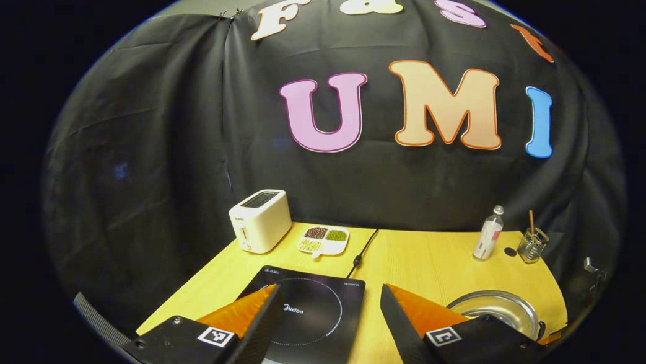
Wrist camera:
Comparing how far point 349,267 and the cooktop at 313,315 are from the camera, the farther is point 349,267.
From where the picture was taken, point 279,245 is about 61.2 cm away.
A straight line from the cooktop at 313,315 to point 279,245 would be 34.6 cm long.
Point 418,214 lies at roughly 59.3 cm from the camera.
